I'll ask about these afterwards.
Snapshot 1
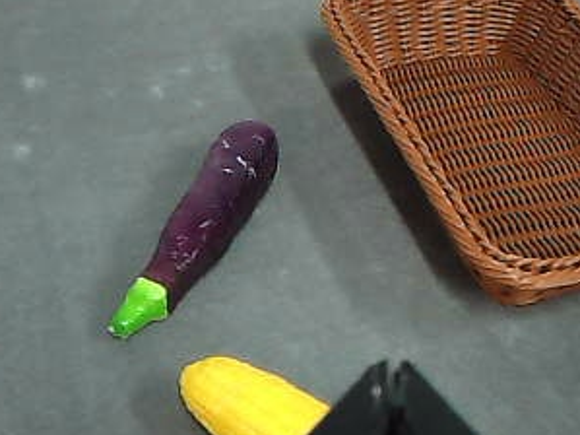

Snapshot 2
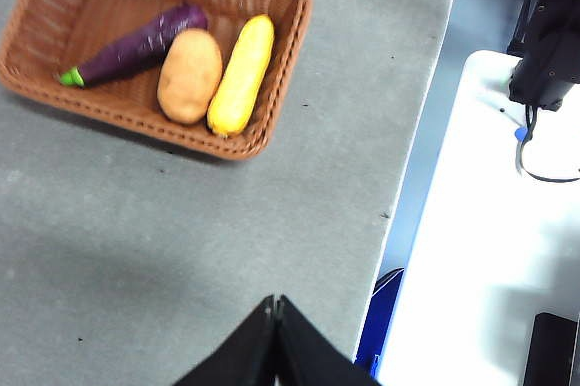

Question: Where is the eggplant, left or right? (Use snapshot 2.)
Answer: Left

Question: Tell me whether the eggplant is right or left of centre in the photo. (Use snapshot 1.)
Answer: Left

